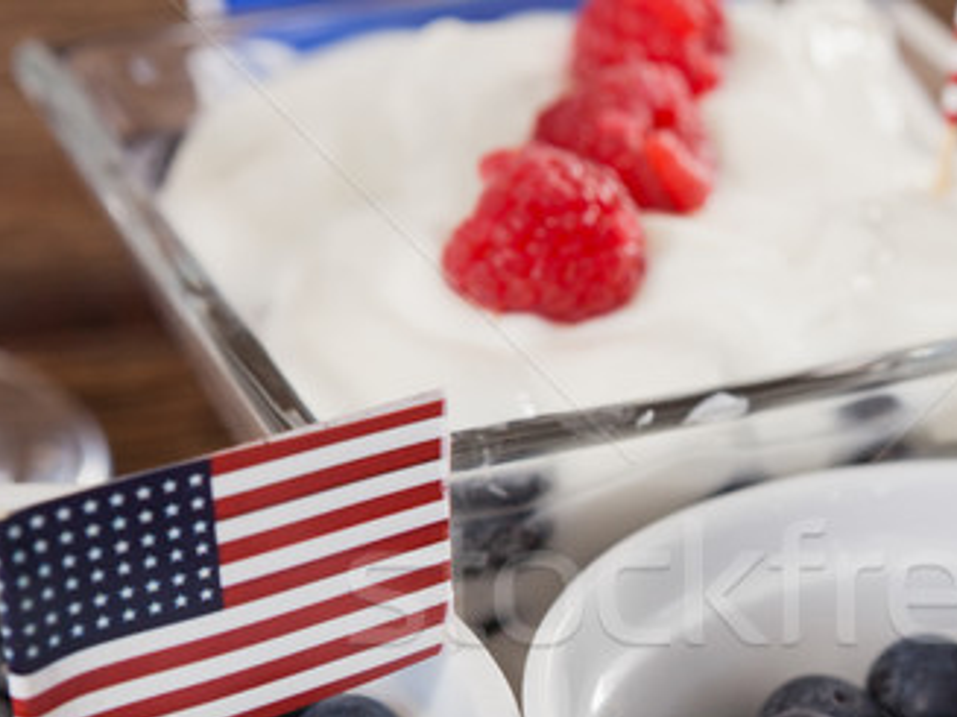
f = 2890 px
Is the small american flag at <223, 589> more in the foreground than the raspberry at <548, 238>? Yes.
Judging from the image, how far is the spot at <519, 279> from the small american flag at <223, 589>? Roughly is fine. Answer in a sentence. From the spot at <519, 279> to the small american flag at <223, 589> it is 8 centimetres.
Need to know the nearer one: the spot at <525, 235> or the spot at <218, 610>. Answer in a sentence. Looking at the spot at <525, 235> and the spot at <218, 610>, what sits nearer the lens is the spot at <218, 610>.
